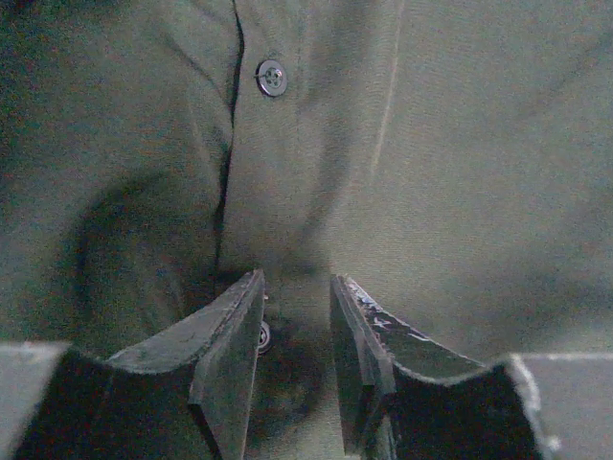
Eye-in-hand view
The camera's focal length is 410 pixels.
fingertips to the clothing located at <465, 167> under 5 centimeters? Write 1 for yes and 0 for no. 0
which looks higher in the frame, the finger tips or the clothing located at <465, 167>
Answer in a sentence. The clothing located at <465, 167> is higher in the frame.
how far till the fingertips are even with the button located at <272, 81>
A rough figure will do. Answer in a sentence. The fingertips would draw even with the button located at <272, 81> after a forward move of 5 centimeters.
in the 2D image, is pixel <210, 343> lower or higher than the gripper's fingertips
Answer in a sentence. In the 2D image, pixel <210, 343> appears lower than the gripper's fingertips.
